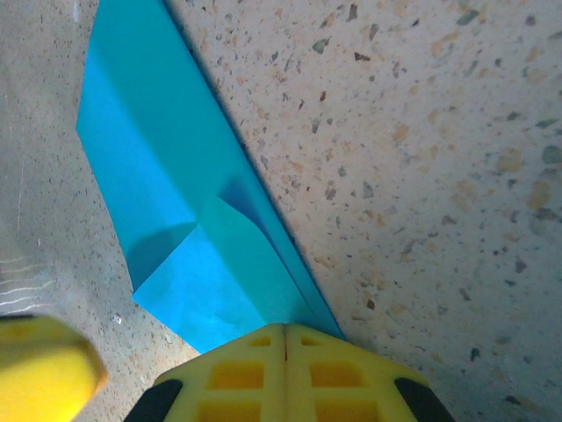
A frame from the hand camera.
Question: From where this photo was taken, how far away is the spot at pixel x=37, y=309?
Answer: Around 31.0 centimetres.

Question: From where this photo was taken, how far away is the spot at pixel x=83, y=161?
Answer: Around 19.4 centimetres.

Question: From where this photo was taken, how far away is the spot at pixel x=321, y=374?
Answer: Around 7.3 centimetres.

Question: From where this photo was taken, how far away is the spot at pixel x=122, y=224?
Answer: Around 16.1 centimetres.

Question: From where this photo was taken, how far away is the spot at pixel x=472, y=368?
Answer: Around 6.5 centimetres.

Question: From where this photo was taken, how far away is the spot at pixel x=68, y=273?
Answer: Around 23.5 centimetres.

